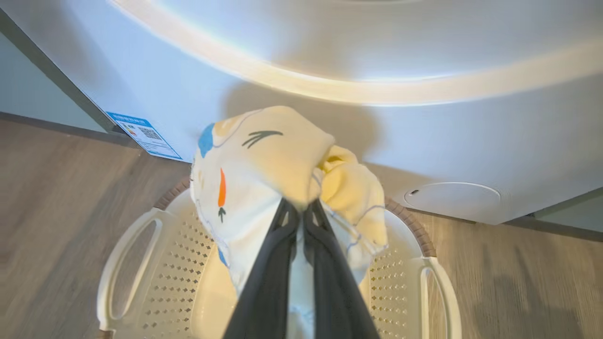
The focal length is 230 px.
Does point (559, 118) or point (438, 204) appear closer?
point (559, 118)

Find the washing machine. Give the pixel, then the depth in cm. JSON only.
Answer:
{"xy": [471, 131], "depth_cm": 19.7}

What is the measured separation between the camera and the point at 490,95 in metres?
0.164

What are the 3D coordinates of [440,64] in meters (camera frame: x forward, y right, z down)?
(0.167, 0.101, -0.072)

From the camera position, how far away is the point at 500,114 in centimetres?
17.4

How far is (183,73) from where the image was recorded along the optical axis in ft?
0.677

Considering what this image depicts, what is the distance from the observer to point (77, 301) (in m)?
0.339

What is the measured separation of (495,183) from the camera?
0.871ft

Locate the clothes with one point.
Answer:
(263, 159)

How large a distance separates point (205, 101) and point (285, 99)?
8.9cm

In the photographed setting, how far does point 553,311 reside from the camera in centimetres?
35.4

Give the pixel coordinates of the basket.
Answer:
[127, 263]

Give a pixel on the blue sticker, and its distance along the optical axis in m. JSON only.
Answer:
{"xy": [143, 134], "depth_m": 0.333}

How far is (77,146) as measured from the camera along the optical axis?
0.450m

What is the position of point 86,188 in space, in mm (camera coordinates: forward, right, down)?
(418, -406, 47)

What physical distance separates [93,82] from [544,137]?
440 millimetres

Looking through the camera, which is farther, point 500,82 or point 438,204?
point 438,204

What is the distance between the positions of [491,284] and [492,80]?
0.375 m

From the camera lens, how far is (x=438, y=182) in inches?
11.38

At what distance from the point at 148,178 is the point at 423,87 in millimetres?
469

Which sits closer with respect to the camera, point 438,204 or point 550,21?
point 550,21
